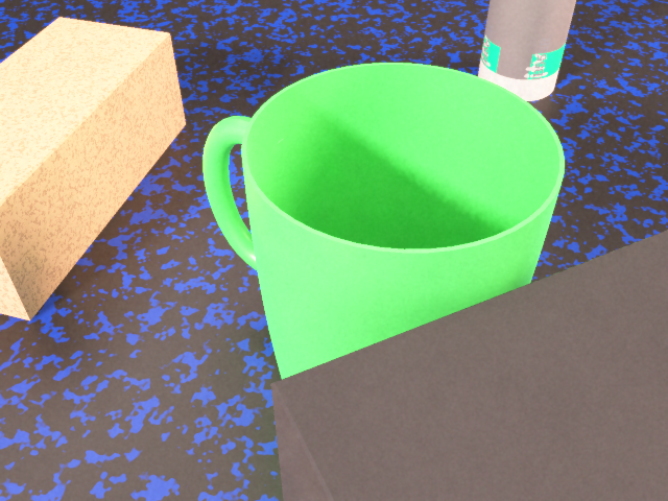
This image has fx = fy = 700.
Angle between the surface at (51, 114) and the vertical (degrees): 90
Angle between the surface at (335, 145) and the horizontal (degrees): 88
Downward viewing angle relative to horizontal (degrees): 44
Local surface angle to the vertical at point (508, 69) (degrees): 0
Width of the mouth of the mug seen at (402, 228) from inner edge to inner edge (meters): 0.094
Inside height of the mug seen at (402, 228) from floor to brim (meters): 0.106
